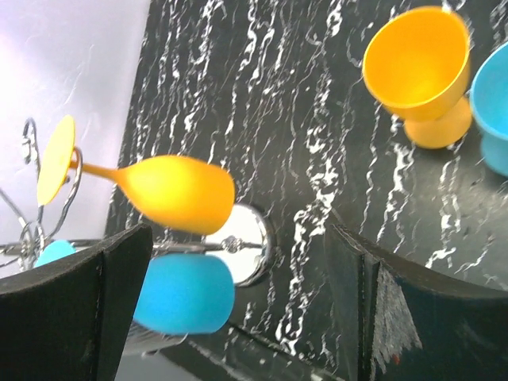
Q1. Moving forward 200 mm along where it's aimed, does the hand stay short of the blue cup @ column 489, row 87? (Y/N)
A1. N

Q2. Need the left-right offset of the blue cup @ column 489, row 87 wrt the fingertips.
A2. right by 193 mm

